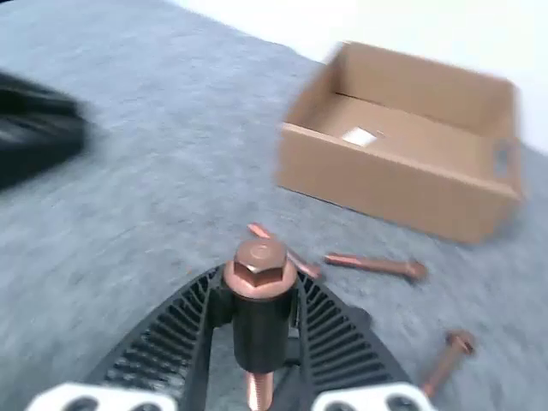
Side to side, the width of the box at x=406, y=140 is about 0.19 metres.
The camera depth at the box at x=406, y=140 is 0.40 metres.
In camera coordinates, the white label at x=354, y=133 has a depth of 0.40 metres.
